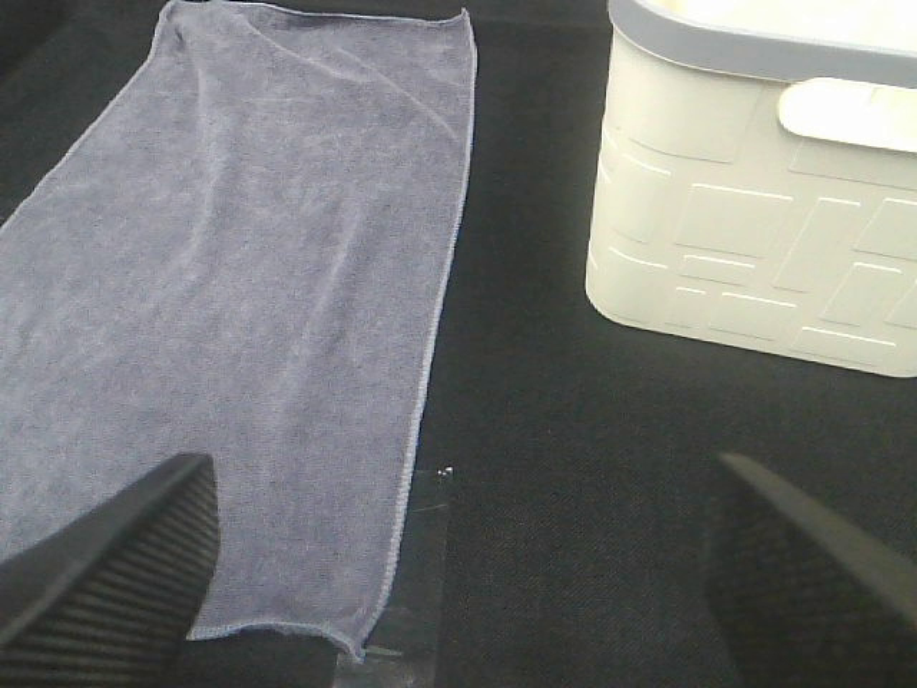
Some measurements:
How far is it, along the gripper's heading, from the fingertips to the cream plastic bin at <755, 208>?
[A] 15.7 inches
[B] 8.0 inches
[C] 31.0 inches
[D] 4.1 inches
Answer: [B] 8.0 inches
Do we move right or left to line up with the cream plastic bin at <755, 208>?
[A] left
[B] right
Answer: [B] right
